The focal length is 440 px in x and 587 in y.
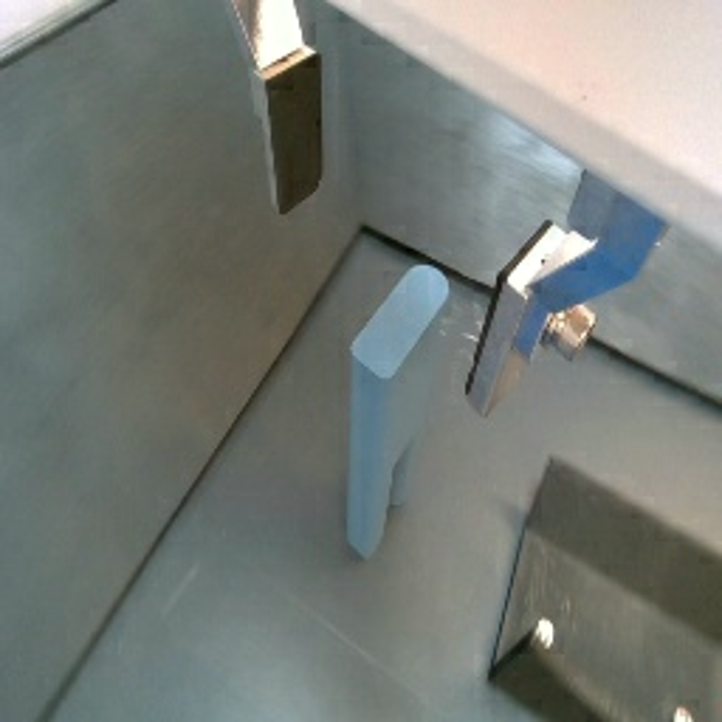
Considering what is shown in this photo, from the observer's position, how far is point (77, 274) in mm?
261

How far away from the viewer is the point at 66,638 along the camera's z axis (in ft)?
0.808

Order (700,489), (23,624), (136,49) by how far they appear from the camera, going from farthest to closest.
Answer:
1. (700,489)
2. (136,49)
3. (23,624)

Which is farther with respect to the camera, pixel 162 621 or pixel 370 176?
pixel 370 176

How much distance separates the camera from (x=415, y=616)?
10.68 inches

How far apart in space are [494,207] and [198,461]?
288 mm

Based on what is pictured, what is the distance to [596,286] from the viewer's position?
90 millimetres

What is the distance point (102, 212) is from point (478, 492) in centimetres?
28.3

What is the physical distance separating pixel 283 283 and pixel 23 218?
0.173m

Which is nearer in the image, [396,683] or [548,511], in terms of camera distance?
[396,683]

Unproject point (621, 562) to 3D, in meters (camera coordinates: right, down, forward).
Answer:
(0.168, 0.093, 0.273)

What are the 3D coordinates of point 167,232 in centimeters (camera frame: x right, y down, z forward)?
(-12.6, -6.7, 29.9)

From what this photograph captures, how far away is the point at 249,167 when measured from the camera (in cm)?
34.6

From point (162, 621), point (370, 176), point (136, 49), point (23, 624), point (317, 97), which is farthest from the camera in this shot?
point (370, 176)

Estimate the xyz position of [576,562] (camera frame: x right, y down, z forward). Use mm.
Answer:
(144, 96, 281)

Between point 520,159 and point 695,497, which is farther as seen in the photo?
point 520,159

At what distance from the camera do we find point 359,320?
0.381m

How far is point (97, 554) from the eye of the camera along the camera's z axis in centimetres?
25.9

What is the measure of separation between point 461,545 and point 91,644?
0.230 meters

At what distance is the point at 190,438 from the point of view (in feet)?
0.988

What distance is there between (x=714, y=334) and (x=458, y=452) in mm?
213

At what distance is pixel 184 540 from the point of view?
0.290 metres

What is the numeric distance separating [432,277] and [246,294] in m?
0.185
